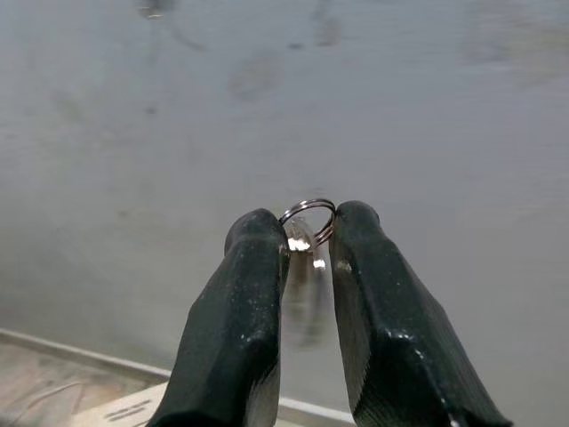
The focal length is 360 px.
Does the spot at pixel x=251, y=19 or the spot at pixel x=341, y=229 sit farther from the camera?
spot at pixel x=251, y=19
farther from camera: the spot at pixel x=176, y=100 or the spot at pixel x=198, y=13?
spot at pixel x=176, y=100
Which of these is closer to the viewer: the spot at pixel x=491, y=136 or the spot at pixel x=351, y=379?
spot at pixel x=351, y=379
